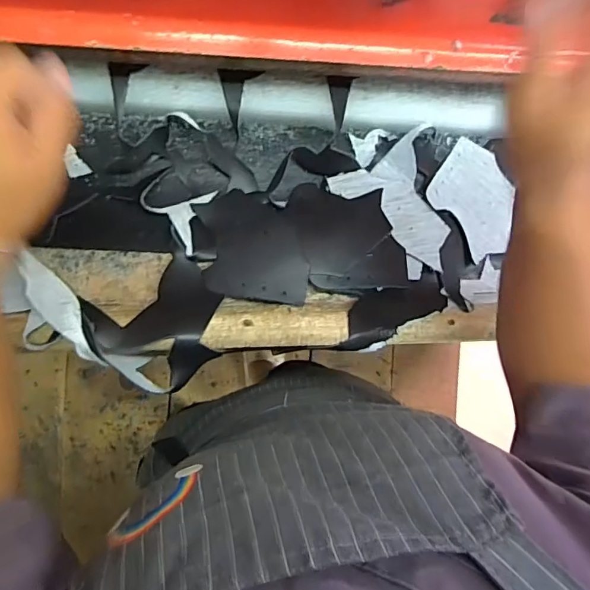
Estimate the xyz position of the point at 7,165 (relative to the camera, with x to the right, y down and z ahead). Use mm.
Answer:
(-160, -72, 263)

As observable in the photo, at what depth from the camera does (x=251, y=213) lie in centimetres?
47.7

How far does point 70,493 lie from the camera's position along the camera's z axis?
122.7 centimetres

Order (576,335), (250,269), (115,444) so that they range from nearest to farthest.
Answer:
1. (576,335)
2. (250,269)
3. (115,444)

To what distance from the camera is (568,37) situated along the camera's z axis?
0.24 m

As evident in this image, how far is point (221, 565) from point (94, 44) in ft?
1.30

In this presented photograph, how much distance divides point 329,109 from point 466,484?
1.195 feet

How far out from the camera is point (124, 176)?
0.48 meters

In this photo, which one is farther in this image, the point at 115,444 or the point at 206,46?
the point at 115,444

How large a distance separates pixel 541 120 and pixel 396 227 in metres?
0.24

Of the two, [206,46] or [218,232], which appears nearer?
[206,46]

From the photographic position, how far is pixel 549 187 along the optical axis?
0.29 meters

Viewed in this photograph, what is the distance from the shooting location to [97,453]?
125.8 cm

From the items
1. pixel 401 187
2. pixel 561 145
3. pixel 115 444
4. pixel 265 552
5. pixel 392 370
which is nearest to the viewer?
pixel 265 552

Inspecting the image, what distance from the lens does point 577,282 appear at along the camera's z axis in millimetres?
334

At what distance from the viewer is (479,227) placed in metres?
0.51

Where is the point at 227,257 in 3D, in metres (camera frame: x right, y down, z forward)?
(-0.066, -0.036, 0.462)

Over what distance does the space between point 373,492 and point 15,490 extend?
0.791ft

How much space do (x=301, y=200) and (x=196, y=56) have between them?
0.538 feet

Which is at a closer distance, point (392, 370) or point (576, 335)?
point (576, 335)

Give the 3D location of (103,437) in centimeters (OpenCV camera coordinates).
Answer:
(-51.0, 37.9, 126.6)

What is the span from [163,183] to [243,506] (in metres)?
0.34

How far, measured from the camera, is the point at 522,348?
38.8 centimetres
